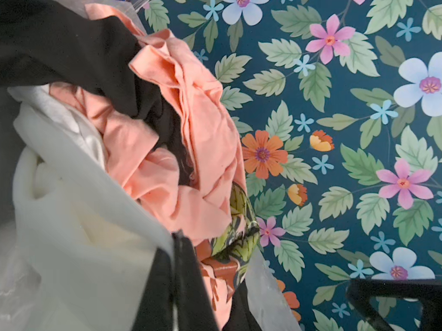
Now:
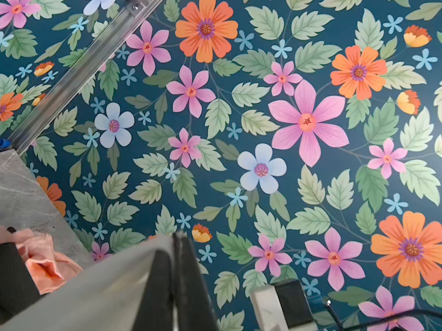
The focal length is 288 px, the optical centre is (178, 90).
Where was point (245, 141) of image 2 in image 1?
[419, 45]
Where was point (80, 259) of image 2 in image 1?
hidden
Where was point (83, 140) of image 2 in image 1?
[202, 10]
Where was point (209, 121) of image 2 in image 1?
[375, 11]
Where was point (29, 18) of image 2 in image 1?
out of view
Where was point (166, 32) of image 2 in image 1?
out of view
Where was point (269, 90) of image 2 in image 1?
out of view
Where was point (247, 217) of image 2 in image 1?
[389, 136]
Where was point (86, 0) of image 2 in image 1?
out of view
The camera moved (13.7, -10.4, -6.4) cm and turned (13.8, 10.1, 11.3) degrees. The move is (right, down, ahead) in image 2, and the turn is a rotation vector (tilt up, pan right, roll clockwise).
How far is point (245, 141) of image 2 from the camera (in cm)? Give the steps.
Match in image 1: (419, 45)
Lens distortion: small
Without the rotation = (419, 45) rotated by (-13.8, -10.1, -11.3) degrees = (334, 80)
Disparity in x = 334 − 245 = 89 px
Pixels from centre = 334 − 178 = 156 px
Depth = (focal length × move right − pixels from centre × move ahead) / disparity = (288 × 13.7 − 156 × (-6.4)) / 89 = (3945.6 − (-998.4)) / 89 = 4944 / 89 = 55.6 cm
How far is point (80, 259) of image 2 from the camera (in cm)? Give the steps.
Match in image 1: hidden, so can't triangulate
Depth by eye ≈ 51.8 cm
